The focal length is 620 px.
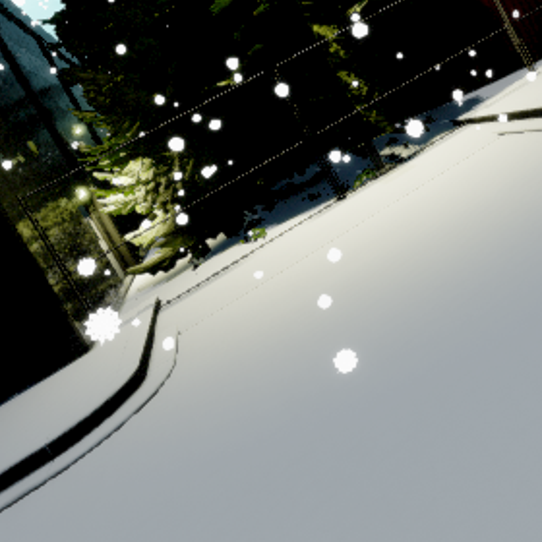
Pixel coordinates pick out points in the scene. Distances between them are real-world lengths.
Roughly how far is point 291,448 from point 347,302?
2.49 meters

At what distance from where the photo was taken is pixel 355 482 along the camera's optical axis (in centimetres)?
430

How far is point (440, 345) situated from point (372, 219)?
5.26m

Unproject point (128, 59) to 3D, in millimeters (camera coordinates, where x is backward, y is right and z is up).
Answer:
(-14221, -3278, 4956)

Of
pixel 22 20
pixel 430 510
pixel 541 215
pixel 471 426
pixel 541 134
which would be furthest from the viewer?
pixel 22 20

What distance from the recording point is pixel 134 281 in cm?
1831

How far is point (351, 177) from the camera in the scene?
1466 cm

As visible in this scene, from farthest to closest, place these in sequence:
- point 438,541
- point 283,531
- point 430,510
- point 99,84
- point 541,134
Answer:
point 99,84 → point 541,134 → point 283,531 → point 430,510 → point 438,541

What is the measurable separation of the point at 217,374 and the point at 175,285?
21.8 ft

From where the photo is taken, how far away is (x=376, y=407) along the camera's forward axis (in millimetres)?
4927

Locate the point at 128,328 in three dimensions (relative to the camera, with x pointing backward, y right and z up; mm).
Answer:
(-11708, -2395, -855)

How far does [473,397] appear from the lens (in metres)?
4.28

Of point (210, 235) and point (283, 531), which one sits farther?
point (210, 235)

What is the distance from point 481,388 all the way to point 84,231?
14282 mm

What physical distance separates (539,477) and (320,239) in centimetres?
768

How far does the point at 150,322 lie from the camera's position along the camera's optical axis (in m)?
11.2

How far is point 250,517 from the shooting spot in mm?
4684

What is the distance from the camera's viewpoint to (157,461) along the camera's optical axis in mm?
6479

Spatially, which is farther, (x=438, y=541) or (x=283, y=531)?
(x=283, y=531)

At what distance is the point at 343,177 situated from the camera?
1530 centimetres

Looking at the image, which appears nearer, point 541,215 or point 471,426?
point 471,426

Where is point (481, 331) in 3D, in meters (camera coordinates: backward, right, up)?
(-4.98, 1.69, -0.46)

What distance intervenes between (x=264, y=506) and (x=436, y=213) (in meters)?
5.03
